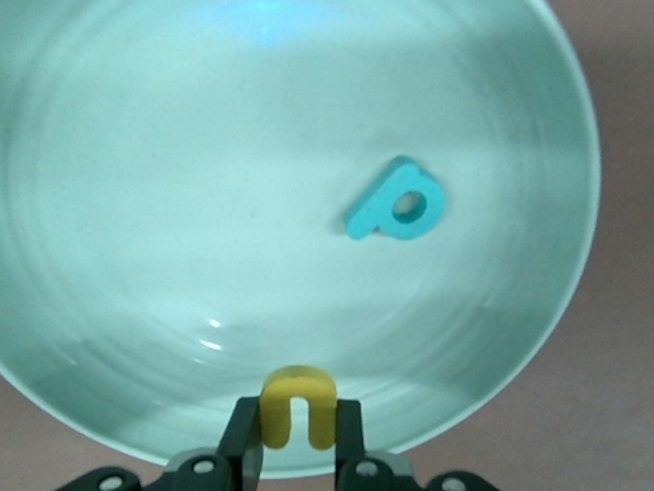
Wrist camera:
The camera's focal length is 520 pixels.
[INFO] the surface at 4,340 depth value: 16.6cm
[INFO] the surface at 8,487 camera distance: 23.0cm
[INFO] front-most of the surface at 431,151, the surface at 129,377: The surface at 431,151
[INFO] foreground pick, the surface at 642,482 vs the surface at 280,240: The surface at 280,240
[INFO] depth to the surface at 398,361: 20.1cm
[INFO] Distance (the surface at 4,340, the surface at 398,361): 13.8cm
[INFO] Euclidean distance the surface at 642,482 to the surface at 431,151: 22.6cm
